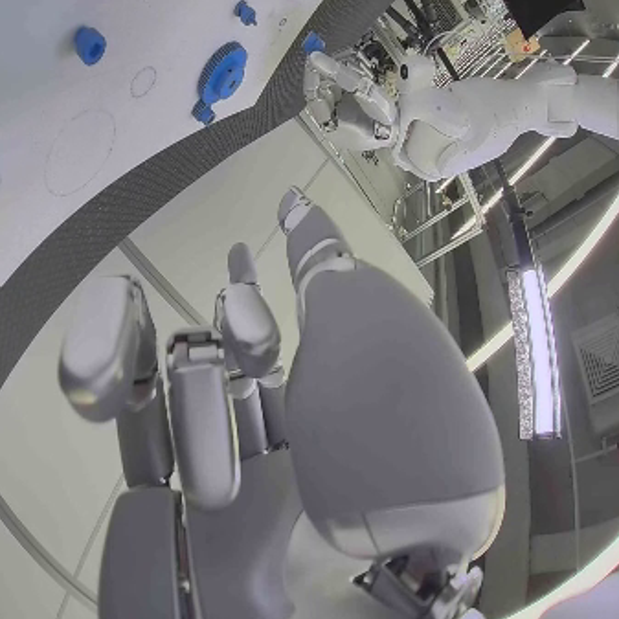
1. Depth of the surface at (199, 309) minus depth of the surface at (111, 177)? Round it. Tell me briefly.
83 centimetres behind.
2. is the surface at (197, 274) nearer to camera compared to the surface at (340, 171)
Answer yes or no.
yes
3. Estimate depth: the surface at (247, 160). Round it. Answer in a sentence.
I'd say 114 centimetres.
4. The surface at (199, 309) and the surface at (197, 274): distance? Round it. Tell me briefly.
roughly 12 centimetres
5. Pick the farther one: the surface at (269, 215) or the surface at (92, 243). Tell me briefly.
The surface at (269, 215), by depth.
